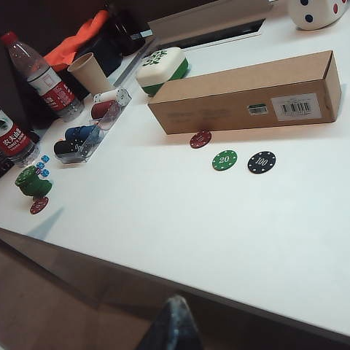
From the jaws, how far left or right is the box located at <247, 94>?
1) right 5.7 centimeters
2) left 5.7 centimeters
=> 1) right 5.7 centimeters
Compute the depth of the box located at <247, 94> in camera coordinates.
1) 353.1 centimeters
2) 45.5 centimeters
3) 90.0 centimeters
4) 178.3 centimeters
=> 2) 45.5 centimeters
